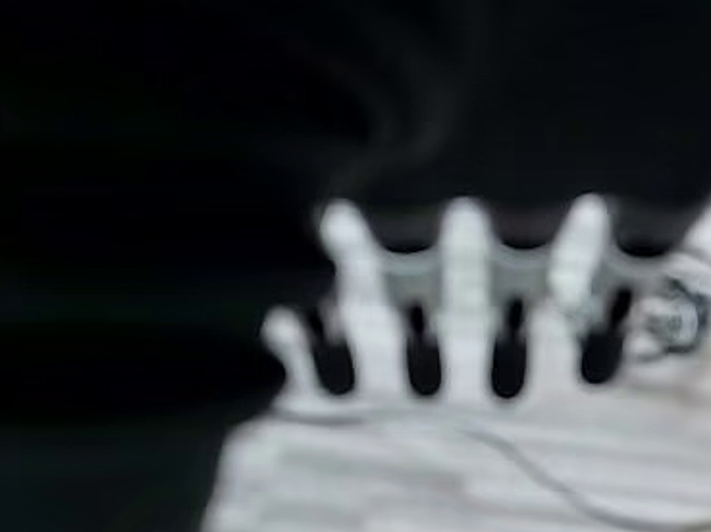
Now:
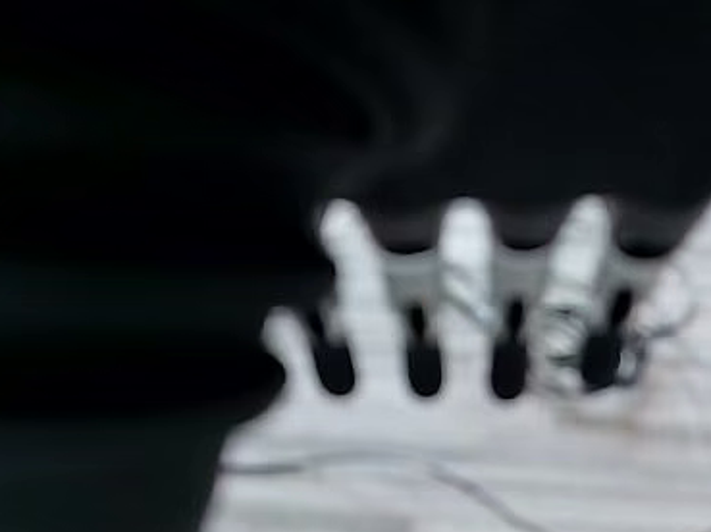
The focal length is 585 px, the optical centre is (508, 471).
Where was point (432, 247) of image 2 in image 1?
on the gripper
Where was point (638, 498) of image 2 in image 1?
[685, 466]
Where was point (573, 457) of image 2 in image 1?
[623, 423]
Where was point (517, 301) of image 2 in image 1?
on the gripper
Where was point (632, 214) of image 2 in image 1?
on the gripper
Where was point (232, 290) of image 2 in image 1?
on the gripper
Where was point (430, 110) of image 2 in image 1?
on the gripper
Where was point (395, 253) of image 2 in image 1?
on the gripper
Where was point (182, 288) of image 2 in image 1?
on the gripper
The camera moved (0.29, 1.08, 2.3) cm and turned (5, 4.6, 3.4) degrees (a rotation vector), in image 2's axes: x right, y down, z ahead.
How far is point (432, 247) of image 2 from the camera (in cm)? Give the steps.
In image 1: it moves with the camera, so can't triangulate
Depth ≈ 15.9 cm
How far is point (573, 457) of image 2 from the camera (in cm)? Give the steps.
In image 1: (623, 423)
Lens distortion: small
Without the rotation = (623, 423) rotated by (-5, -4.6, -3.4) degrees = (573, 469)
Parallax in y = 469 − 457 = 12 px
Pixels from centre = 469 − 471 = -2 px
Depth = (focal length × move down − pixels from centre × move ahead) ÷ parallax = (585 × 1.08 − (-2) × 2.3) ÷ 12 = (631.8 − (-4.6)) ÷ 12 = 636.4 ÷ 12 = 53.0 cm
